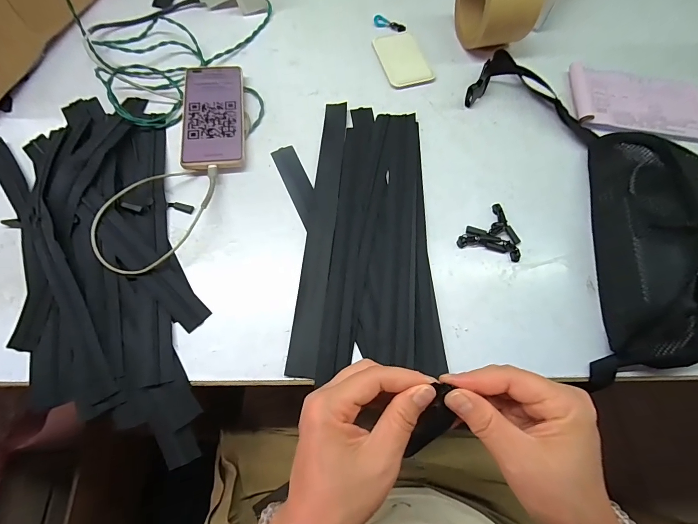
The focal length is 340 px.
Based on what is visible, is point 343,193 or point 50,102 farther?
point 50,102

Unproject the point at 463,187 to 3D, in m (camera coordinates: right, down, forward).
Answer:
(0.147, -0.096, 0.430)

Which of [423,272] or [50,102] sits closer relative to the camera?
[423,272]

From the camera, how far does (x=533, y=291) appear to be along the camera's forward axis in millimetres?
379

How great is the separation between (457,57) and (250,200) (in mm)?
380

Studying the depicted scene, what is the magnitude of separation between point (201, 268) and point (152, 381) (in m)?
0.123

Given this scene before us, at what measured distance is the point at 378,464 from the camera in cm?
20.6

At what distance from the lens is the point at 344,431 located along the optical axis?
0.210 m

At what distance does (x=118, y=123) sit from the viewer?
0.433 m

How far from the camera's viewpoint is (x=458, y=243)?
1.292 ft

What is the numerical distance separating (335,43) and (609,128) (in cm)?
40.5

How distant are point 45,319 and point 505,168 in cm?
55.6

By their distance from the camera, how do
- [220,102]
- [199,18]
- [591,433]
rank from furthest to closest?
1. [199,18]
2. [220,102]
3. [591,433]

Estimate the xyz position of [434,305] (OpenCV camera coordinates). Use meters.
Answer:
(0.093, 0.047, 0.367)

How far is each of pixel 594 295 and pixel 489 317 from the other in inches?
4.93

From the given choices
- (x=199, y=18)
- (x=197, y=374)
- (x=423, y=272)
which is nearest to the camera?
(x=197, y=374)

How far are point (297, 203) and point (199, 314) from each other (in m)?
0.169

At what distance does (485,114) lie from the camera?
46.8 cm

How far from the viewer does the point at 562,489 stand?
0.197 metres

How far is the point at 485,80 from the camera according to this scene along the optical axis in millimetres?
457

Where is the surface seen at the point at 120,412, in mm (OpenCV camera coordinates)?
(-221, 146, 325)

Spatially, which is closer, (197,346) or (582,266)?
(197,346)

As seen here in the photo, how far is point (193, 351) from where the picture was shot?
346 millimetres
